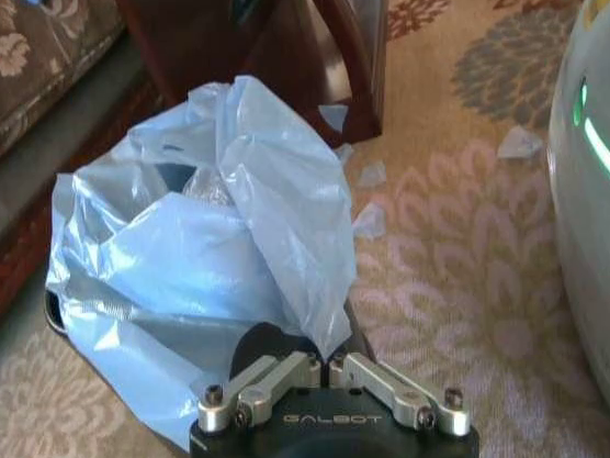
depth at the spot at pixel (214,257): 20.2 centimeters
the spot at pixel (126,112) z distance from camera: 111.8 centimeters
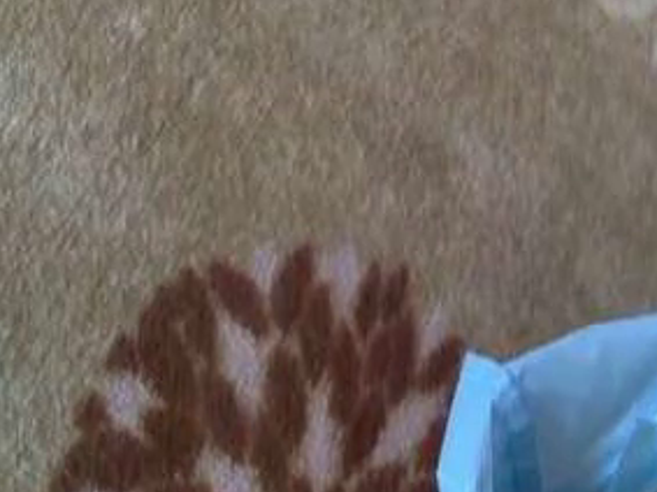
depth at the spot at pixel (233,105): 37.6 centimeters
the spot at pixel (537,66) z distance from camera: 42.5 centimeters
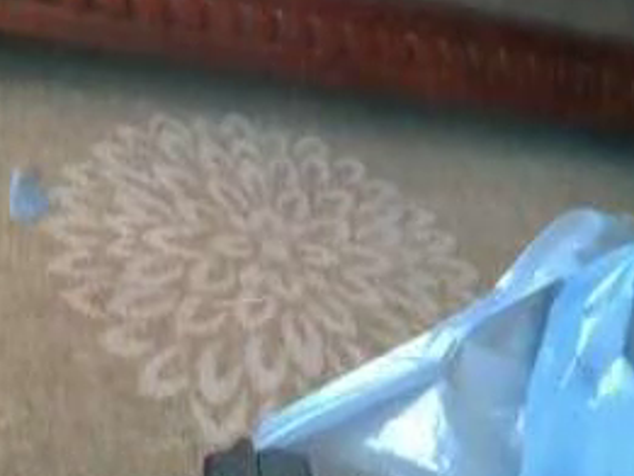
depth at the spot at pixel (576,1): 97.3 centimeters
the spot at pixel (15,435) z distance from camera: 53.0 centimeters
